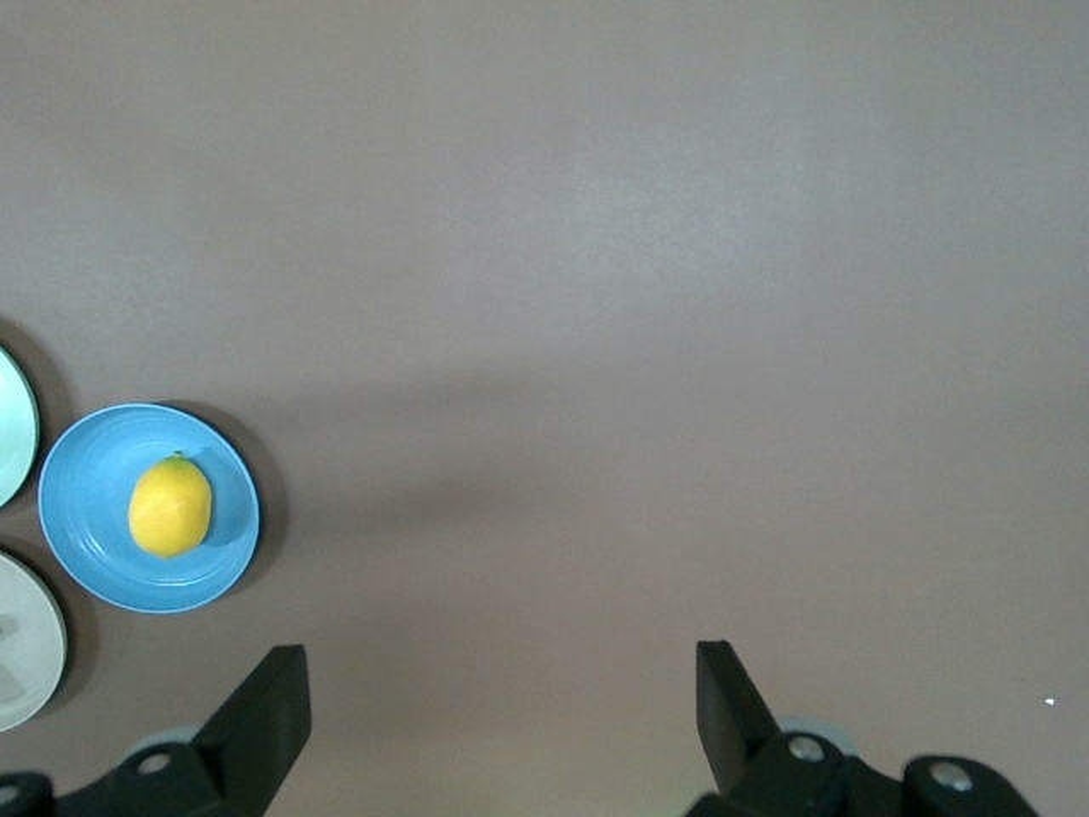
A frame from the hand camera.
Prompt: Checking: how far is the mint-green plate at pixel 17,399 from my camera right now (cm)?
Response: I'd estimate 58.7 centimetres.

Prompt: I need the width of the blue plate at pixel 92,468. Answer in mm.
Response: Looks like 195 millimetres.

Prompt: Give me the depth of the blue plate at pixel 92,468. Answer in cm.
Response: About 60.4 centimetres from the camera.

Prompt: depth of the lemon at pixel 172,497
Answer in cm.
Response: It's about 56.0 centimetres away.

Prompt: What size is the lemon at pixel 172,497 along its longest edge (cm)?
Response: Probably 8.8 centimetres.

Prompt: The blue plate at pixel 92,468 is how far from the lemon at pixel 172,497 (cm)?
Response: 11.1 centimetres

